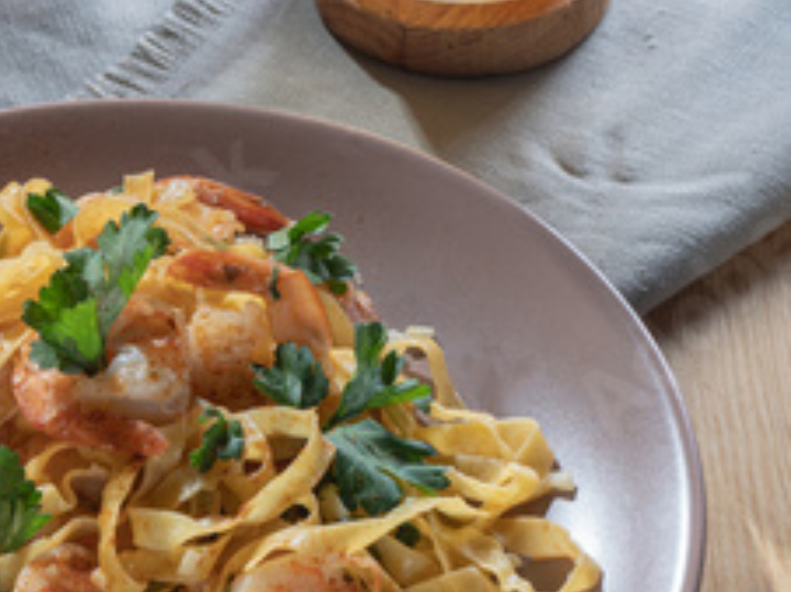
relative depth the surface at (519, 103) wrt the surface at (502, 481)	19.9 cm.
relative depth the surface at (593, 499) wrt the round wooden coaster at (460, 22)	-18.9 cm.
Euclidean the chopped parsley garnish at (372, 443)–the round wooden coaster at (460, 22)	23.6 cm.
